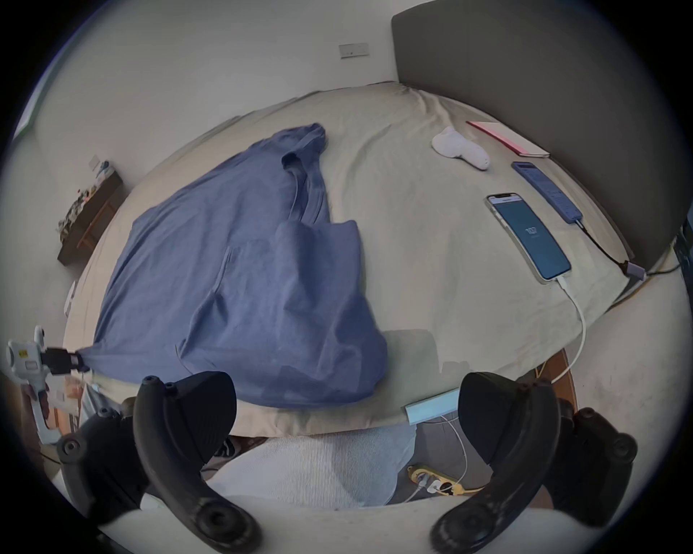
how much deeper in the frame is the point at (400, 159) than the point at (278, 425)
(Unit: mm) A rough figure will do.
179 mm

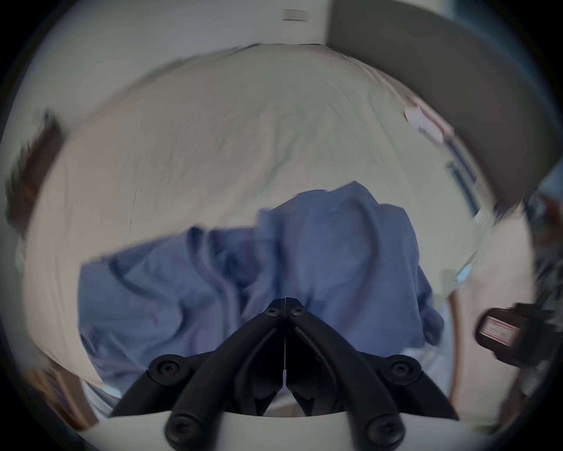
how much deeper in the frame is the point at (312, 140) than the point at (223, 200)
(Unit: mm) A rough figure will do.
56 mm

